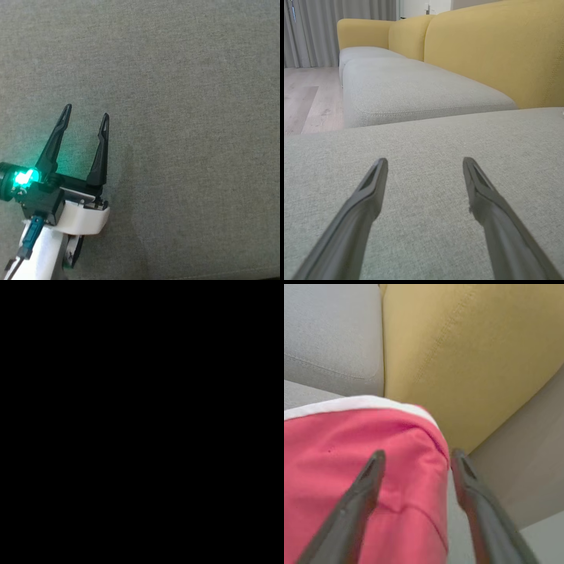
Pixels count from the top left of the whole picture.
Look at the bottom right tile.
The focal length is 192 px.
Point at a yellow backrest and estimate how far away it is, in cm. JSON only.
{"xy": [469, 346], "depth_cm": 34.0}
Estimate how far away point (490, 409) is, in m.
0.453
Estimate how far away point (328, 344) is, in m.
0.429
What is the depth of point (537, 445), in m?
0.441
